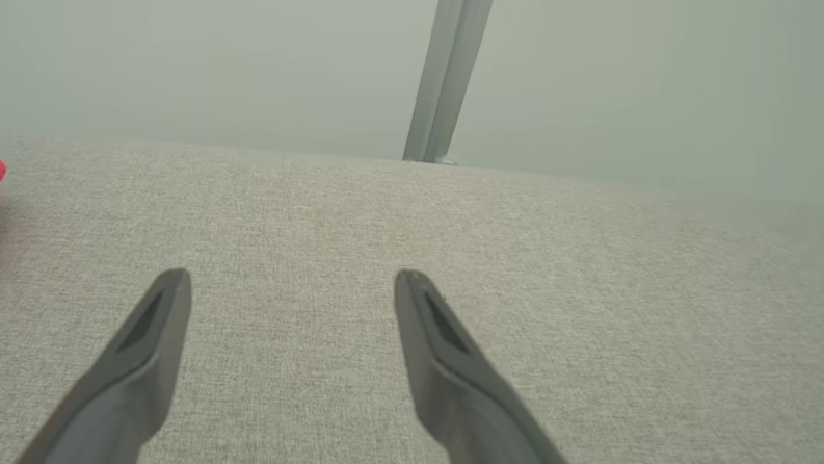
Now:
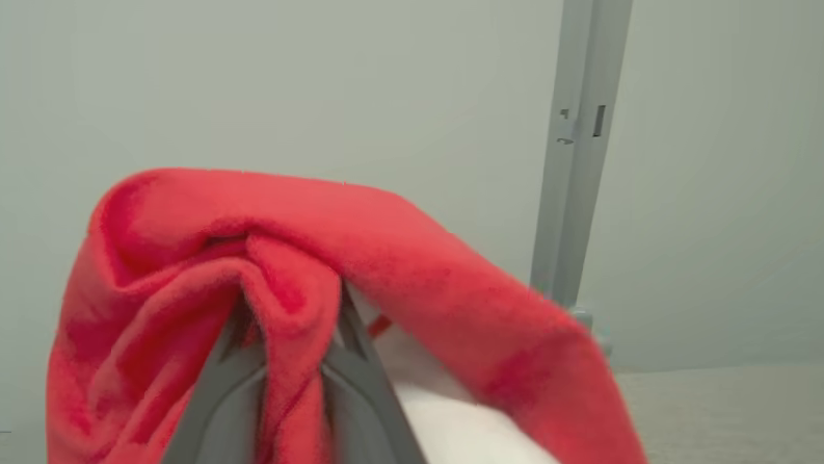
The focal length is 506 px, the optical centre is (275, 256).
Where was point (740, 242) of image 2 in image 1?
[586, 117]
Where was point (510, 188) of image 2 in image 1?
[404, 30]
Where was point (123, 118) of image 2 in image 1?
out of view
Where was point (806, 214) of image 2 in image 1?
[642, 101]
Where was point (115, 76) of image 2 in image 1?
out of view
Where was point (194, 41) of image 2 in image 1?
out of view
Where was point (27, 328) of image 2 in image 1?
out of view
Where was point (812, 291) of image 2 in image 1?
[636, 173]
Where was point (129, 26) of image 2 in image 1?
out of view
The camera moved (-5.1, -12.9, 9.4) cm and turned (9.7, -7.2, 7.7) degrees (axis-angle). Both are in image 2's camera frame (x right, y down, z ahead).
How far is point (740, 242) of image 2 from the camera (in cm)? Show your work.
Match in image 1: (586, 117)
Lens distortion: too large to triangulate
Depth by eye ≈ 58.8 cm
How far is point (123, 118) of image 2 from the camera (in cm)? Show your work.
Match in image 1: out of view, so can't triangulate
Depth by eye ≈ 55.9 cm
